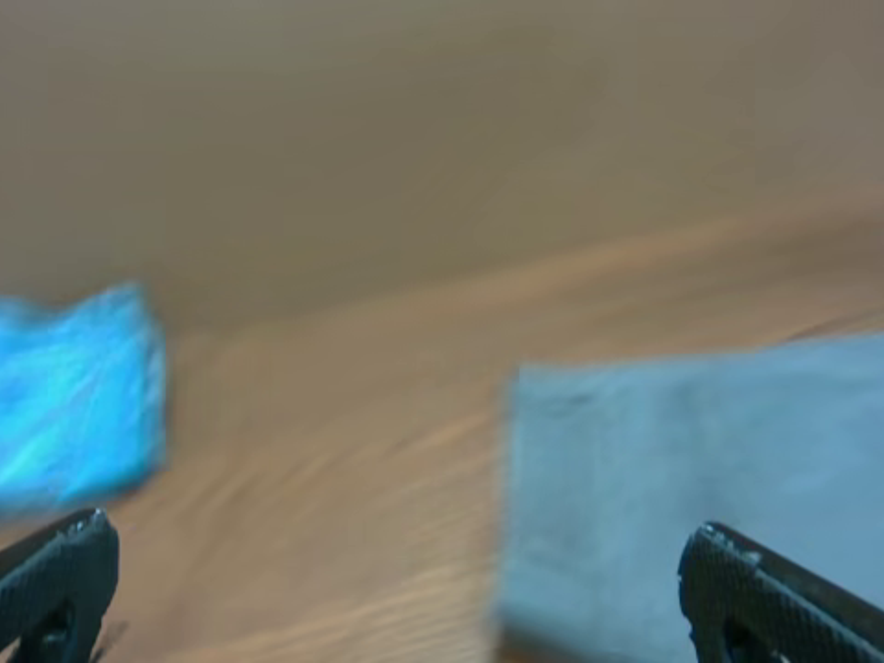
What forward advance puts the fingertips level with the light-blue cloth at (6,426) (cm)? 28.0 cm.
Please report the left/right offset of the light-blue cloth at (6,426) from the gripper. Measure in cm. Left 28.5 cm.
